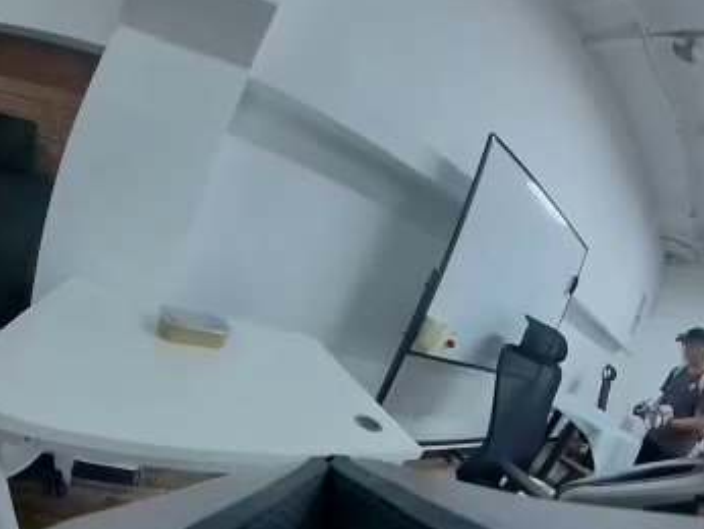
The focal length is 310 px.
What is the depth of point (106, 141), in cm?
66.0
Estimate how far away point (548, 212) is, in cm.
124.0
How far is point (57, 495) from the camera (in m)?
0.755
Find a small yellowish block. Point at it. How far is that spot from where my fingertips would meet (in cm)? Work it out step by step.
Where the fingertips would meet: pixel (341, 451), depth ≈ 11.0 cm
Small yellowish block: pixel (194, 330), depth ≈ 63.9 cm
Forward = object depth - fingertip depth = 63.9 - 11.0 = 52.9 cm
Right of the fingertips ≈ -28.1 cm
Down from the fingertips ≈ -0.8 cm
Total distance = √(forward² + right² + down²) = √(52.9² + (-28.1)² + (-0.8)²) = 59.9 cm
